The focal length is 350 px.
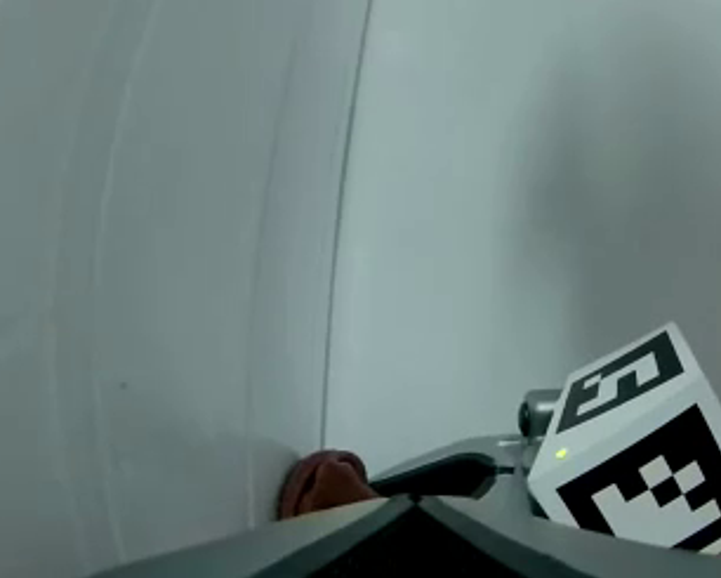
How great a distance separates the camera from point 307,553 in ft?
0.228

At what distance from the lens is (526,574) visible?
5.2cm

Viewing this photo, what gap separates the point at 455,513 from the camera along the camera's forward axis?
0.083m

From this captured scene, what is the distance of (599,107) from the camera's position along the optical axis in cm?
25.7
